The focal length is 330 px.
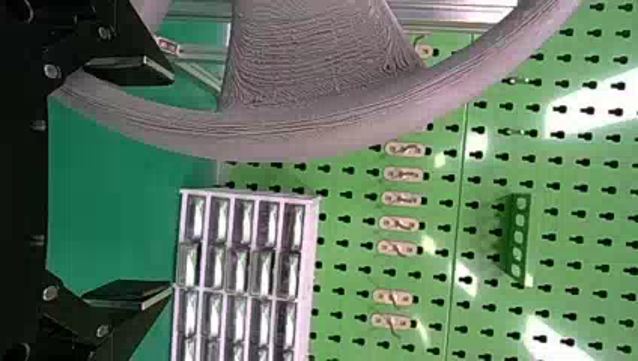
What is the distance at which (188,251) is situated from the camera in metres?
0.526

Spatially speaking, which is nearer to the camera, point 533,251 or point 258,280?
point 258,280

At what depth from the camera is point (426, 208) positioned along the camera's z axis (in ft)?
2.121

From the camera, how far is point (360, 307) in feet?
2.158

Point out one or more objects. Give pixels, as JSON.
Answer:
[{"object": "stand", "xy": [459, 14]}]

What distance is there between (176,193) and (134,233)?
110 millimetres

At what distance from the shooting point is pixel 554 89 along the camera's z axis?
2.045 ft

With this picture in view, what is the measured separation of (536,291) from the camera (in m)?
0.623

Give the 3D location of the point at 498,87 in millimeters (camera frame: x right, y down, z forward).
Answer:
(350, -189, 634)

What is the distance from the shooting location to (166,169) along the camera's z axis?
19.99 inches

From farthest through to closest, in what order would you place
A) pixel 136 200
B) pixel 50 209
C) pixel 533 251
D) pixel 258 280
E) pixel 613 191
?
pixel 613 191 → pixel 533 251 → pixel 258 280 → pixel 136 200 → pixel 50 209

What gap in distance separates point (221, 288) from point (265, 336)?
0.346 ft

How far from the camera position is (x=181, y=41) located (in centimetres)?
52.1

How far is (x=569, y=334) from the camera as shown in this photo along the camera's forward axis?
2.013 feet

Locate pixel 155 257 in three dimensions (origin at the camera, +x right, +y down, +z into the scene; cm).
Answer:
(-25.4, 11.4, 49.6)

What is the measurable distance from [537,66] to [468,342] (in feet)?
1.825

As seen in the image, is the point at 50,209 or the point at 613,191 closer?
the point at 50,209

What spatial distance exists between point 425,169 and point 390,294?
26.0cm
